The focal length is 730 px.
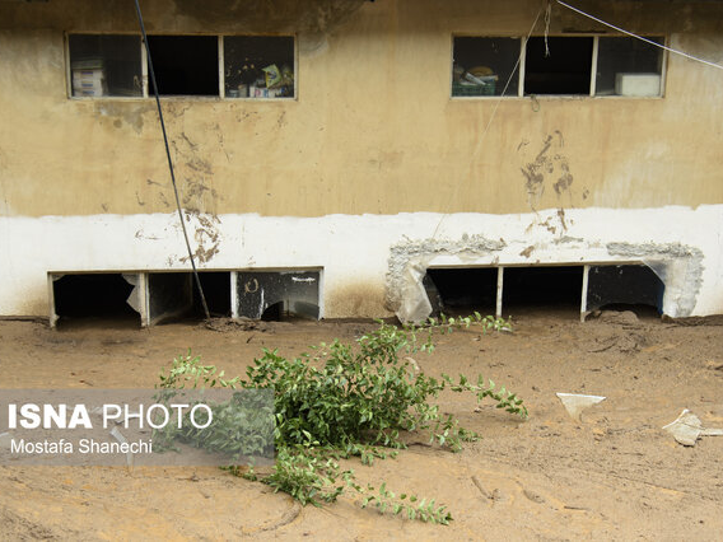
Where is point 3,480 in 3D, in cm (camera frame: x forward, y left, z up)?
(468, 227, -133)

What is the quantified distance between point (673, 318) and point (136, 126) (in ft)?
22.5

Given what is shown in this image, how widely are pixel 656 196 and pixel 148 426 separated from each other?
6.39 meters

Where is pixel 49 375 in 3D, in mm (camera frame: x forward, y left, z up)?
(7363, 3121, -1049)

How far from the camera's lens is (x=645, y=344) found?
344 inches

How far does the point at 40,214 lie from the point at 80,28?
2.10 meters

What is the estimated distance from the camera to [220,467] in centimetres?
536

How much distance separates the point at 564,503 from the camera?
206 inches

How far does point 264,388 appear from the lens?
19.5 feet

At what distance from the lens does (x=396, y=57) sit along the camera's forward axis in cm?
833

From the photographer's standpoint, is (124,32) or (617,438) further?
(124,32)

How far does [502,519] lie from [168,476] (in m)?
2.32

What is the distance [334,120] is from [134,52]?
234 cm

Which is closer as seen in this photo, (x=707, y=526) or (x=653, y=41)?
(x=707, y=526)

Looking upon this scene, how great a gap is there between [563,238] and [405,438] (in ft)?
12.2

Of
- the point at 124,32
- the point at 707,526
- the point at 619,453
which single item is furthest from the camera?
the point at 124,32

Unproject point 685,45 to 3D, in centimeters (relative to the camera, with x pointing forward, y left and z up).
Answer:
(854, -378, 264)

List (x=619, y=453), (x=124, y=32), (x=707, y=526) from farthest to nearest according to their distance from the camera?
(x=124, y=32)
(x=619, y=453)
(x=707, y=526)

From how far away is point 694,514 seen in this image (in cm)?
512

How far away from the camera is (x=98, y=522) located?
14.1 ft

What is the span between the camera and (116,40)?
8.19 metres

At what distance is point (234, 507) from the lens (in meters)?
4.77

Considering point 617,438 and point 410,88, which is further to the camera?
point 410,88
